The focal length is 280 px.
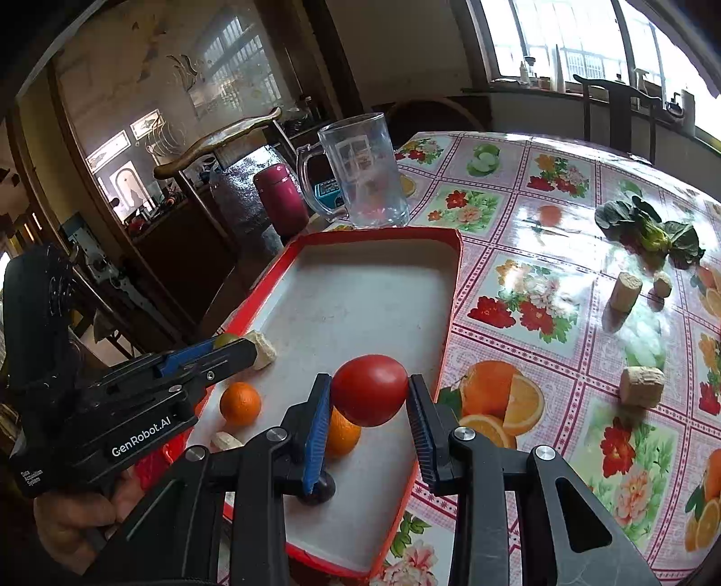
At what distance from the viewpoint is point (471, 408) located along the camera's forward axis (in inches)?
6.88

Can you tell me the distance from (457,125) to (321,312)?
159.0 cm

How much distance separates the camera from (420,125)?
1.44 m

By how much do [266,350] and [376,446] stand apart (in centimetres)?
12.7

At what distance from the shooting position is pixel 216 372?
0.14 metres

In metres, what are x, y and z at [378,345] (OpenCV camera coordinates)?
(0.010, 0.031, 0.232)

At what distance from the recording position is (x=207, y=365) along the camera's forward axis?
136 millimetres

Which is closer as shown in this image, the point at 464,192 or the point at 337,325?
the point at 337,325

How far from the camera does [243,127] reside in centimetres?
61.7

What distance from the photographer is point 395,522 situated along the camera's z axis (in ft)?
0.37

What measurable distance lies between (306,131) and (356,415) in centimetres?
151.1

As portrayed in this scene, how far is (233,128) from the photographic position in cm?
59.5

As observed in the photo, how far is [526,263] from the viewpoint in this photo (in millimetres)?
249

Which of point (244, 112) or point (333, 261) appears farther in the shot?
point (244, 112)

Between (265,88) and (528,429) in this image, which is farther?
(265,88)

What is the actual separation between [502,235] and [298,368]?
262 mm

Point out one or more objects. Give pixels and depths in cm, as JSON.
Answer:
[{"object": "large red tomato", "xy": [370, 390], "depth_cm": 10.7}, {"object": "flowered tablecloth", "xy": [532, 289], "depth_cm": 22.5}]

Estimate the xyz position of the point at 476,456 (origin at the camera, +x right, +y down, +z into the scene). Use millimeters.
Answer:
(31, 41, 66)
